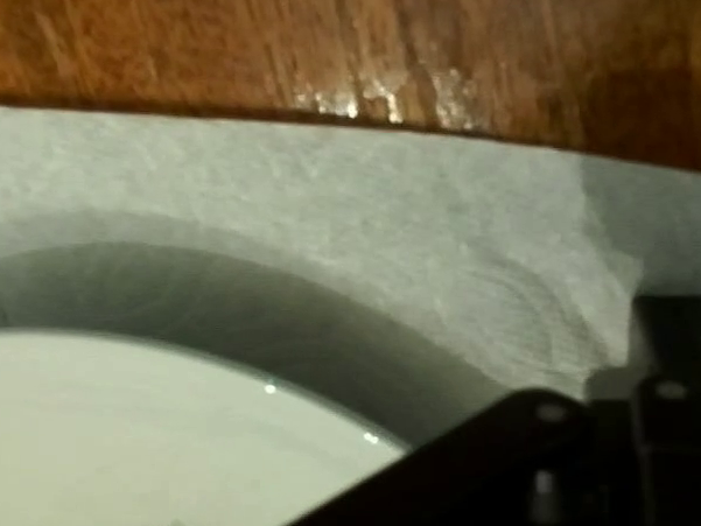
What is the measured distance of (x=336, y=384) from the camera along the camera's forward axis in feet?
0.617

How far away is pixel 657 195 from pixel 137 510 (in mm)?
135

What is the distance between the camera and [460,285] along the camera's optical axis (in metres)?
0.170

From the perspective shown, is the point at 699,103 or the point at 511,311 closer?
the point at 699,103

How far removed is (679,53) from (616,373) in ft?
0.212

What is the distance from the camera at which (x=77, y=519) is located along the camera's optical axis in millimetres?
214

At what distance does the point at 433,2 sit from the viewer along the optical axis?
15.1 cm

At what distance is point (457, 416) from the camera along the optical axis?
0.600 ft

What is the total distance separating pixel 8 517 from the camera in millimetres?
218

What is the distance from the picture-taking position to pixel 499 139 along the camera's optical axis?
157 millimetres

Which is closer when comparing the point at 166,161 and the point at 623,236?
the point at 623,236

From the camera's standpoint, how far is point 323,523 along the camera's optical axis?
0.323 feet

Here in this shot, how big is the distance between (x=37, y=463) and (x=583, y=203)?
133 millimetres

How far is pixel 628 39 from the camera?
5.61 inches

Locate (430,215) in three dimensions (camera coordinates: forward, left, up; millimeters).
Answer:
(165, -16, 9)

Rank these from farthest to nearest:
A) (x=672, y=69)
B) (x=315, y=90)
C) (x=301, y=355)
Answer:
(x=301, y=355) > (x=315, y=90) > (x=672, y=69)

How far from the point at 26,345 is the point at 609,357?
114 mm

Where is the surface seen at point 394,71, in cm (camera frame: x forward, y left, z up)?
(15.8, -0.8, 3.5)

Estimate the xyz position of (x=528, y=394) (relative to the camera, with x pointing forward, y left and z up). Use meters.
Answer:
(0.119, -0.025, -0.019)

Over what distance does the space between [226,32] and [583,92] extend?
6.7 centimetres

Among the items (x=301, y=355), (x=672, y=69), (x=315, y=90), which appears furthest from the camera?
(x=301, y=355)

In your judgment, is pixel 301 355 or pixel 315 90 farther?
pixel 301 355

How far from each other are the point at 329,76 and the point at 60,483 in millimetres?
112
